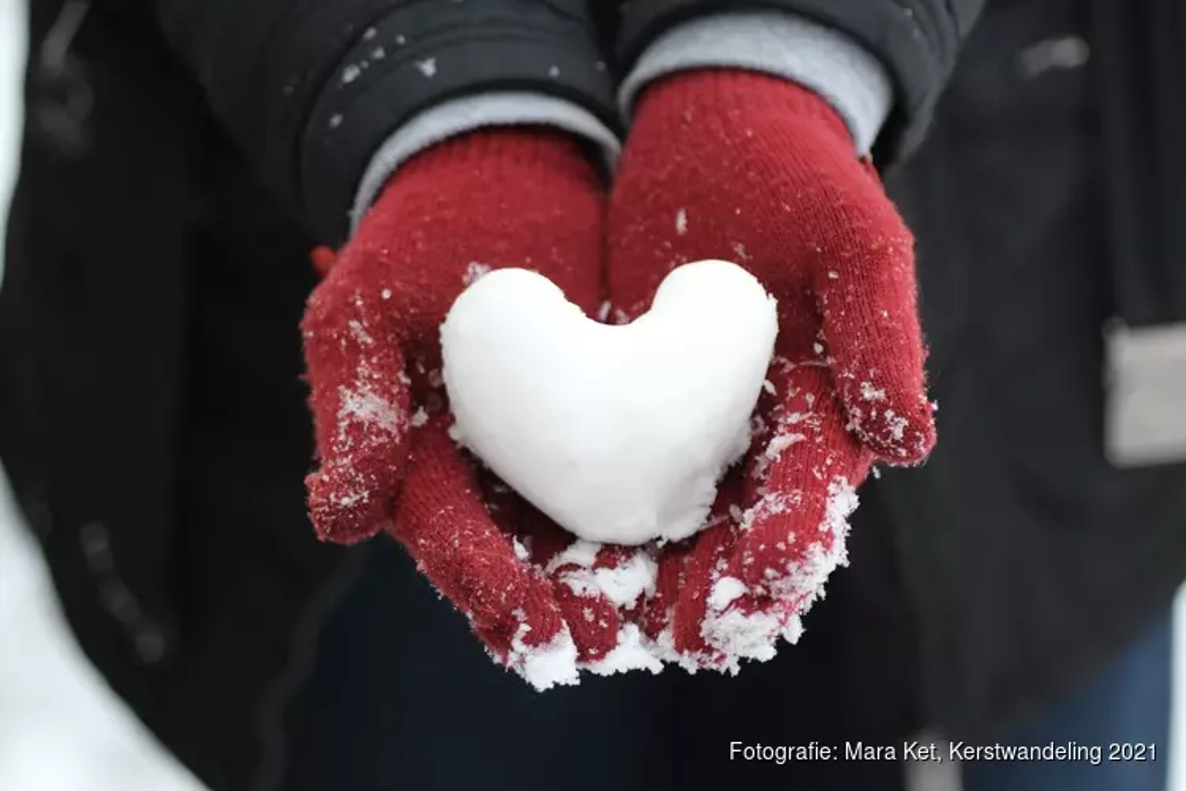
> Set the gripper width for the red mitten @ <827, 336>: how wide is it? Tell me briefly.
Roughly 89 mm.
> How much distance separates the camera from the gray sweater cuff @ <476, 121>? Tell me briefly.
About 516 mm.
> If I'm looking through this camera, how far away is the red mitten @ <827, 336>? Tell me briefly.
460 mm or so.
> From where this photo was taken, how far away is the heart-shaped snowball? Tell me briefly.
463 mm or so.
